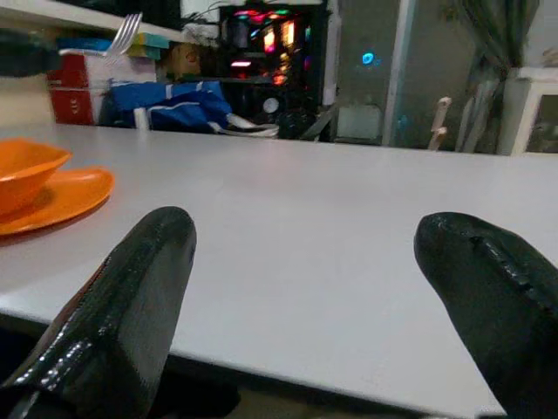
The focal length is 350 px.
The distance between the lens and the spot at pixel 545,274 is 7 cm.
In camera coordinates, the spot at pixel 58,133 has a depth of 82 cm.
The estimated depth of the spot at pixel 84,58 from the camera is 93 cm.
The estimated depth of the spot at pixel 403,399 from the camera is 17 cm.
The spot at pixel 84,58 and the spot at pixel 403,399 are 106 cm apart.
